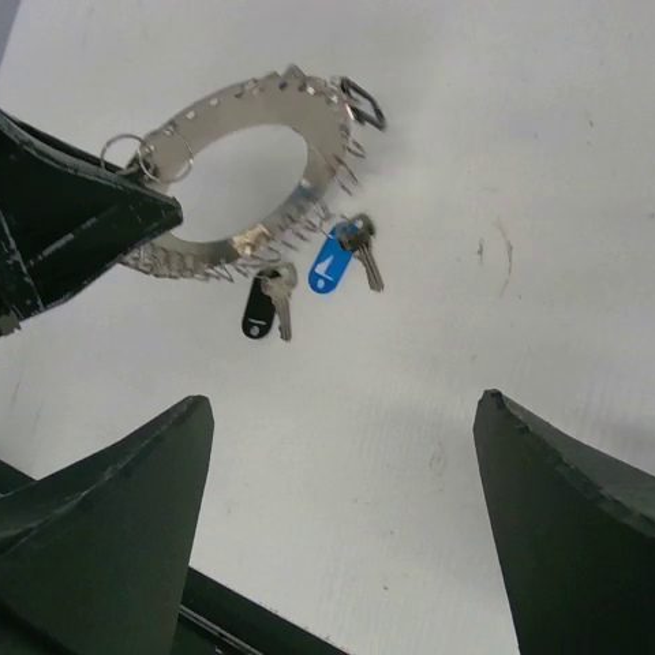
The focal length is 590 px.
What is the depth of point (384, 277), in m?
0.361
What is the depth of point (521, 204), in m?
0.327
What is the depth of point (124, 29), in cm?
54.3
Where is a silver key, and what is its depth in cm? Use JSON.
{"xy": [280, 283], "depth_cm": 39.2}
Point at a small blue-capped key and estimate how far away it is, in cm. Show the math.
Pixel: (332, 259)
Edges: (316, 292), (352, 224)
Size in the image = sqrt((352 - 316)**2 + (292 - 224)**2) = 77 px
Physical size ~ 5.0 cm
Distance = focal length * physical size / size in the image = 590 * 5.0 / 77 = 38.3 cm
